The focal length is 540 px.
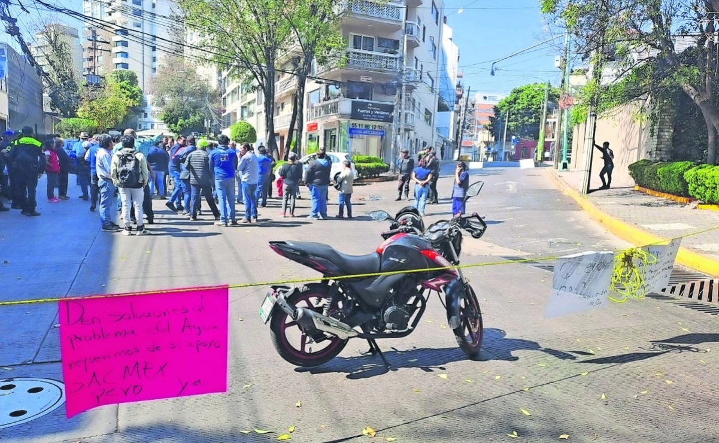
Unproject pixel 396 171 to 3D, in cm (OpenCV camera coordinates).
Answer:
(206, -283, 3052)

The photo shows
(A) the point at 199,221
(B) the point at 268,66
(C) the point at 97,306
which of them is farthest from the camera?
(B) the point at 268,66

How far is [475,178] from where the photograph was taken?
24.8 m

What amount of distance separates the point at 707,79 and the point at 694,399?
11.6 m

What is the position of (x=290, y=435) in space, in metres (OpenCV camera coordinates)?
(-0.41, 1.28, 3.23)

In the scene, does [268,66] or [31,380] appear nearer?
[31,380]

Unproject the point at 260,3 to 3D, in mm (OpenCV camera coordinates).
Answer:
(-4024, -8835, 21859)

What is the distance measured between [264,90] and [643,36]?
713 inches

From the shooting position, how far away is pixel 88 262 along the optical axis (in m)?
7.50

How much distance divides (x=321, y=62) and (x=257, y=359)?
76.5ft

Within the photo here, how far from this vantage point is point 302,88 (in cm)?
2686

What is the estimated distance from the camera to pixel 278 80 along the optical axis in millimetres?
45094

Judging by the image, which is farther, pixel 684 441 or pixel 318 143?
pixel 318 143

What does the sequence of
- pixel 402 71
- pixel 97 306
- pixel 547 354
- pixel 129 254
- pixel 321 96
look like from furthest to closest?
pixel 321 96
pixel 402 71
pixel 129 254
pixel 547 354
pixel 97 306

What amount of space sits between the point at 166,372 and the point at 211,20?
23.1 metres

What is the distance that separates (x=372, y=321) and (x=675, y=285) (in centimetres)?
540

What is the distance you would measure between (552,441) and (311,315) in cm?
175

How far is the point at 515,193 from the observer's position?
1930cm

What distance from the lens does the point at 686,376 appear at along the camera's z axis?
4293mm

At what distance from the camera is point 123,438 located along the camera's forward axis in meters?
3.15

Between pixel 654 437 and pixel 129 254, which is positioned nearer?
pixel 654 437

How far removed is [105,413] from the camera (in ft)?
11.3

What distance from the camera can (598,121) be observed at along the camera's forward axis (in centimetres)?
2198
